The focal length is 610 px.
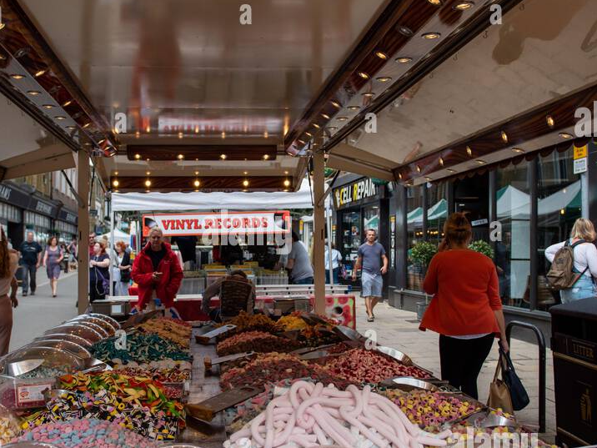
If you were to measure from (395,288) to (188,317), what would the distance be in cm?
1021

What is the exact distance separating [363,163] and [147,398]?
216 inches

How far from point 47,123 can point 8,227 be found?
939 inches

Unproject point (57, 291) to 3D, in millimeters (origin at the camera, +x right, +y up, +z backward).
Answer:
(-9271, -2596, -22655)

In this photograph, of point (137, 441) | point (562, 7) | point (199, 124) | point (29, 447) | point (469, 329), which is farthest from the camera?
point (199, 124)

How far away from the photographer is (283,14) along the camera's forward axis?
3.75m

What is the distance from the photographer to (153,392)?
3.02 metres

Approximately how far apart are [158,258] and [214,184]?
1.72 meters

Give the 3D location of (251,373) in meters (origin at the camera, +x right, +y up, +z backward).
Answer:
(-0.29, -0.92, -3.69)

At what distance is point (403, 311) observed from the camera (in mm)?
17015

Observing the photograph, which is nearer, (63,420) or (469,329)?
(63,420)

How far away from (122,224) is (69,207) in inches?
1264

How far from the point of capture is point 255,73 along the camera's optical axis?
4.95 meters

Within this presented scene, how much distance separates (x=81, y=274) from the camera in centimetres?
729

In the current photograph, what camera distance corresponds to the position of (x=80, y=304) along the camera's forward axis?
292 inches

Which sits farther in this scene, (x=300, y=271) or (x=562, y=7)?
(x=300, y=271)

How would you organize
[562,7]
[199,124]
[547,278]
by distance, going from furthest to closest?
[547,278], [199,124], [562,7]

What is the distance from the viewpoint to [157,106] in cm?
586

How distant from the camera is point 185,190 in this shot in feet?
31.6

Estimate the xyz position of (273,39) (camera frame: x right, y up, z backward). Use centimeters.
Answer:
(-17, 122, -416)

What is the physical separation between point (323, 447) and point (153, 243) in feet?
21.0

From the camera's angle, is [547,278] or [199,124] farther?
[547,278]

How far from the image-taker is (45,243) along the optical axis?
4282 cm
